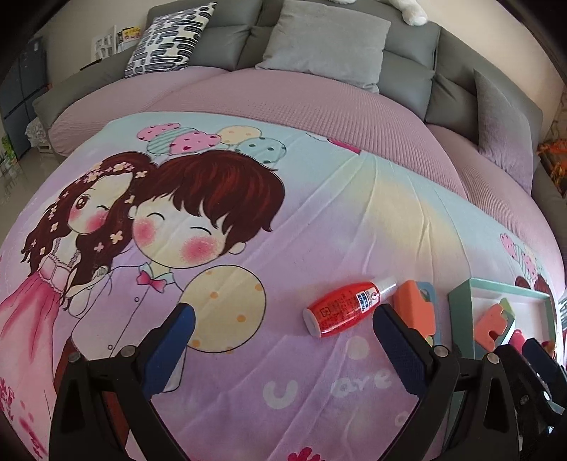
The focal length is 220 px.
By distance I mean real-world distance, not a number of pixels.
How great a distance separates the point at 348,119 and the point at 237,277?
1.166 ft

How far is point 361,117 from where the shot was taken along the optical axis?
362mm

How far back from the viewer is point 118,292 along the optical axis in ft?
0.418

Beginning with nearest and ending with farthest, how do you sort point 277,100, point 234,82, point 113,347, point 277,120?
point 113,347 → point 277,120 → point 277,100 → point 234,82

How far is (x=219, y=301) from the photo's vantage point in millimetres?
138

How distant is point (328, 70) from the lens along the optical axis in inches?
19.55

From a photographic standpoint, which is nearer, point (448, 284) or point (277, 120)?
point (448, 284)

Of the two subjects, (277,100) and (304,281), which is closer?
(304,281)

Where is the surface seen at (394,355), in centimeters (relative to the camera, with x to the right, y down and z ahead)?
(5.1, 5.0, 8.0)

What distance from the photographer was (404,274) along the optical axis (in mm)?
163

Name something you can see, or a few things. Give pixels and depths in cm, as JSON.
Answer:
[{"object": "red glue bottle", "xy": [345, 308], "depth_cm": 12.7}, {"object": "sheet", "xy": [247, 220], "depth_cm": 17.5}, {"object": "orange-and-blue block toy", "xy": [416, 310], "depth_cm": 12.9}]

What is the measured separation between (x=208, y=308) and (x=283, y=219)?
0.092 m

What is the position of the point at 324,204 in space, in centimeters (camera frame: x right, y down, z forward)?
(3.8, -3.6, 19.4)

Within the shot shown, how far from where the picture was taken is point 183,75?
53.4 cm

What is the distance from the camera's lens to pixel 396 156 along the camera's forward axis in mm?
307

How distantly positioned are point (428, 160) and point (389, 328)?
0.379 m

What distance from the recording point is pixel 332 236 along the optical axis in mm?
176

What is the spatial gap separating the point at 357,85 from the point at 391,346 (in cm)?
70.6
